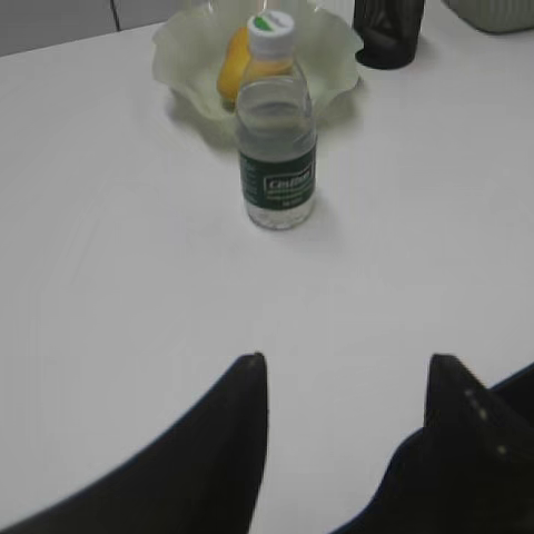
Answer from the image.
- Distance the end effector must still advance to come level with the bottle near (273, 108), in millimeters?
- 289mm
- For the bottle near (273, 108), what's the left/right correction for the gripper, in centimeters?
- 4.7cm to the left
